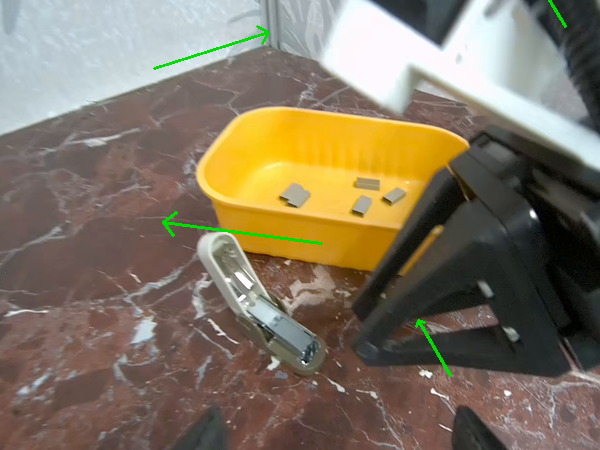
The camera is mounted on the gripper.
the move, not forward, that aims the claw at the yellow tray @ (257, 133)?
left by 8.2cm, up by 2.3cm
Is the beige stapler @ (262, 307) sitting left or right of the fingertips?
left
